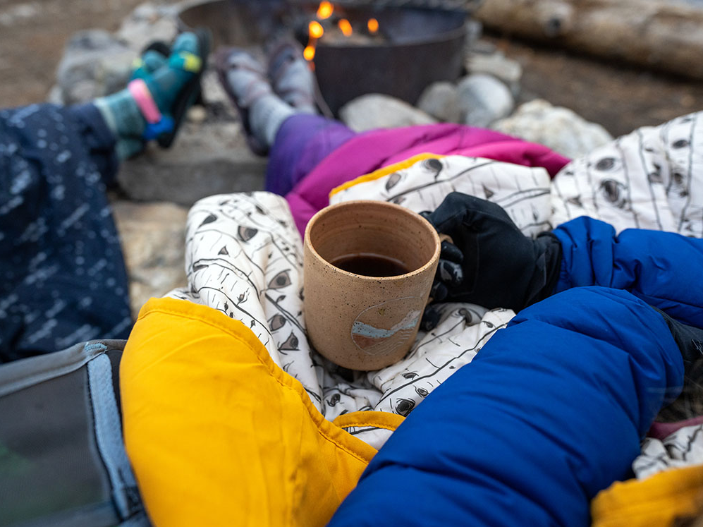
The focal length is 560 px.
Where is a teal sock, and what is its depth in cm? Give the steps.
Pixel: (158, 87)
Edges: (115, 153), (195, 37)
Apparent size = sqrt((195 - 115)^2 + (153 - 37)^2) = 141 px
True size ≈ 23.8 cm
Distance from the camera = focal length * true size / apparent size = 560 * 23.8 / 141 = 94.5 cm
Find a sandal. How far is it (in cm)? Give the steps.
Pixel: (245, 105)
Edges: (231, 48), (258, 154)
Apparent size = sqrt((258 - 231)^2 + (154 - 48)^2) = 109 px
True size ≈ 19.8 cm
Distance from the camera = focal length * true size / apparent size = 560 * 19.8 / 109 = 101.7 cm
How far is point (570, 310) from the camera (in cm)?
45.1
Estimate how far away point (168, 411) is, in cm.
38.6
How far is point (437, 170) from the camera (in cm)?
58.1
